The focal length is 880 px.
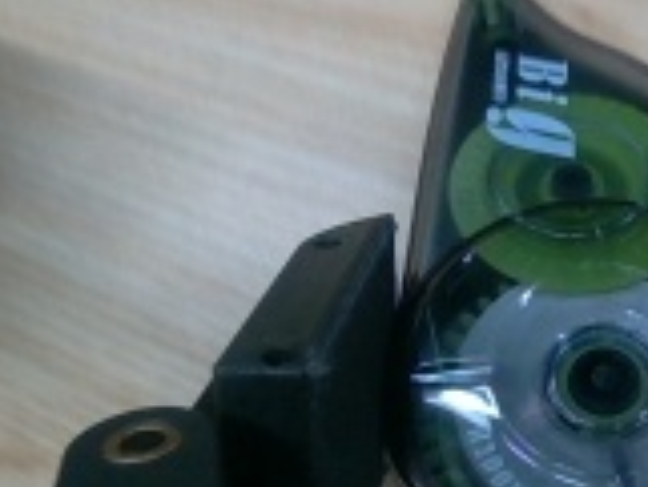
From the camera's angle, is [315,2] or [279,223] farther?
[315,2]

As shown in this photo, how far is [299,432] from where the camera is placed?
0.069 m

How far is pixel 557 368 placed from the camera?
81 mm

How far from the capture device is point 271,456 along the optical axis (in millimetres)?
71

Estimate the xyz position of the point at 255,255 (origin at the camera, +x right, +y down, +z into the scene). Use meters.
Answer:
(-0.009, 0.002, 0.126)

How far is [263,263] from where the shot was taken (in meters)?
0.125

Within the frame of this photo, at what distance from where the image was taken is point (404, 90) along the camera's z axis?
0.136 metres

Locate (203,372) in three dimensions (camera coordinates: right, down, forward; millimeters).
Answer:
(-15, 17, 119)

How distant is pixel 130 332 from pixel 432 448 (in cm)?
5.5

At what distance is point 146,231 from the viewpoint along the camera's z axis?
13.2 centimetres

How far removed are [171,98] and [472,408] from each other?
0.081m

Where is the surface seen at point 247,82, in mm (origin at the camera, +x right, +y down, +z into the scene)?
(-11, -25, 143)

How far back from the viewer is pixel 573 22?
0.449ft

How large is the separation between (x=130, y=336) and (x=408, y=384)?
0.166ft

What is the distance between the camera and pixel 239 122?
139mm

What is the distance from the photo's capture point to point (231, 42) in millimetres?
148

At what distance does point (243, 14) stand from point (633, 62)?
0.224 ft

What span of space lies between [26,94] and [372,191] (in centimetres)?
5.9
